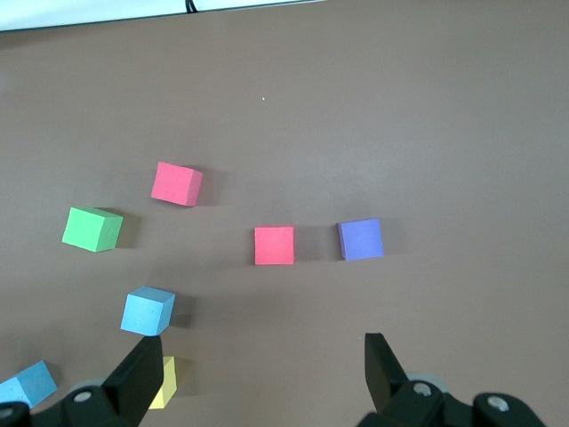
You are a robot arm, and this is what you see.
Question: To centre the bright pink-red block at <176, 182> in a zoomed-in view, which direction should the image itself be dragged, right or left?
Answer: right

Question: Left or right: which direction should I push the green block at <92, 229> to widen its gap from the photo's centre line?
Answer: left

Question: If the light blue block at <148, 306> slid sideways at a constant speed, which way, right or left, would get it out of the photo sooner?
Answer: left

